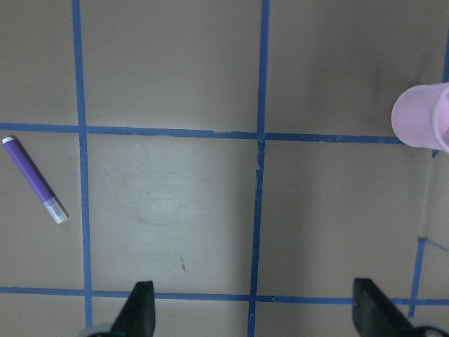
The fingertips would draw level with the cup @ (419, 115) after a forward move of 0.223m.
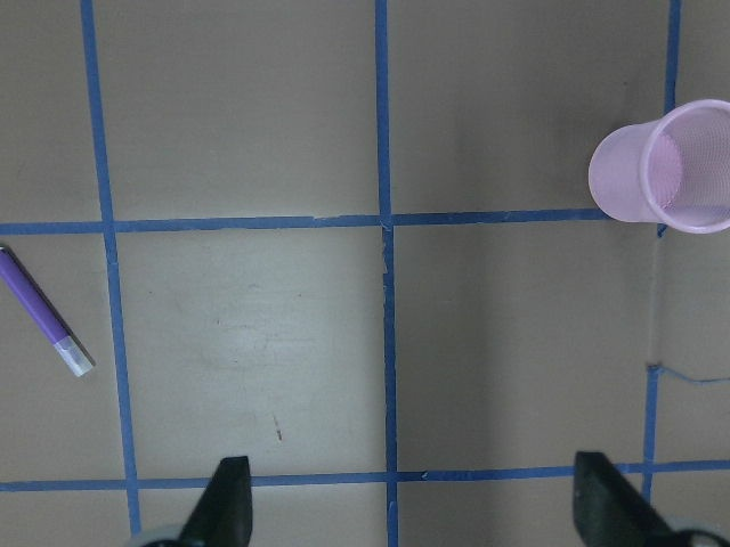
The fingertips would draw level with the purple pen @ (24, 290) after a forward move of 0.297m.
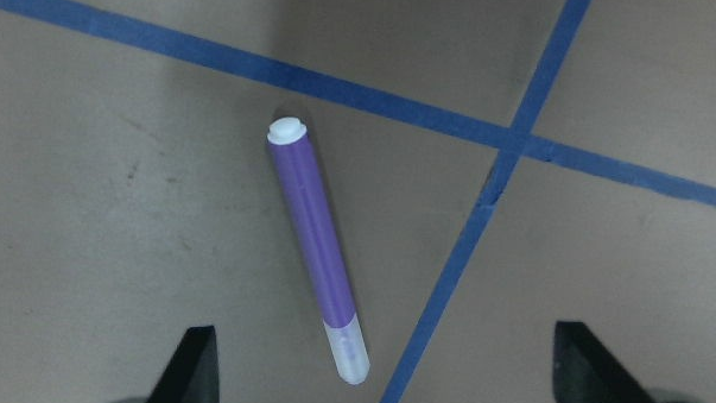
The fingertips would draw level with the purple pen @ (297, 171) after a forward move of 0.057m.
